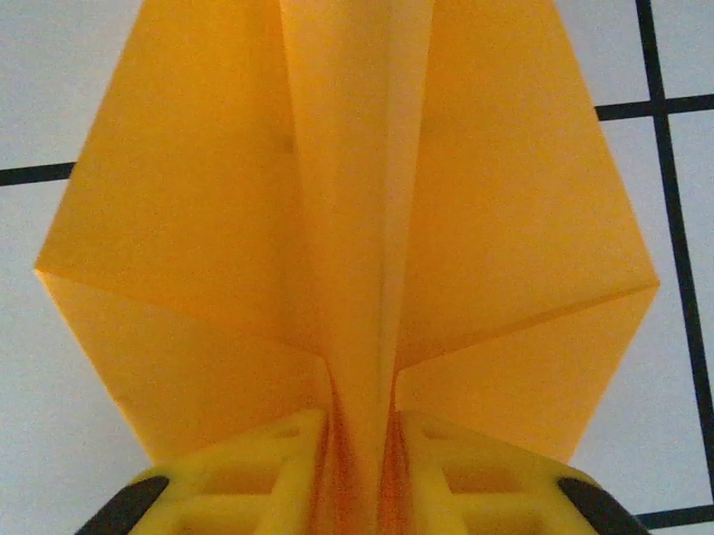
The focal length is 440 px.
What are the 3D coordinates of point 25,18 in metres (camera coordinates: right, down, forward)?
(-0.081, -0.062, 0.108)

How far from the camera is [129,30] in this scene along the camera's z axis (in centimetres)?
10.8

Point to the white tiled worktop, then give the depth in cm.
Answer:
[45, 67], 10.8 cm

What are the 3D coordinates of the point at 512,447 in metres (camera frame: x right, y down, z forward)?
(0.026, 0.030, 0.073)

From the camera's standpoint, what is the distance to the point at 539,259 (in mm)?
107

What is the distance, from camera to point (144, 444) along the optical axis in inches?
3.71

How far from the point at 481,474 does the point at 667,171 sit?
0.298ft

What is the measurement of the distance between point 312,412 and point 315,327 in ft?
0.069

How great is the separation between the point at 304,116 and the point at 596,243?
0.078 metres

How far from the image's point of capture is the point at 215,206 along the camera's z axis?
102 mm

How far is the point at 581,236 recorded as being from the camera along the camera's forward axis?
0.108m

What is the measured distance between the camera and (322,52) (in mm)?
104

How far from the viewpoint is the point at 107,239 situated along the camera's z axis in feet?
0.321

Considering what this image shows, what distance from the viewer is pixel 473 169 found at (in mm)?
107

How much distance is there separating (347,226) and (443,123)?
36 mm
